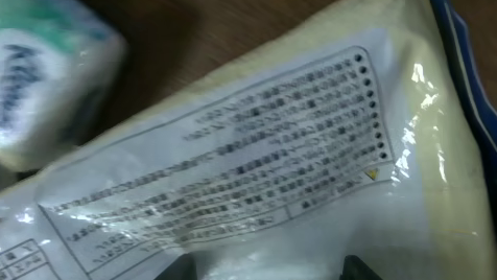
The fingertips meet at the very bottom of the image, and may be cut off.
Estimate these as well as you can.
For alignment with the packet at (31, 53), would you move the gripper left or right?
left
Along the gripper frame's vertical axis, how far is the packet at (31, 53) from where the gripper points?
up: 2.2 in
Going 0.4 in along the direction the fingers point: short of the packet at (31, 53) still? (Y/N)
Y
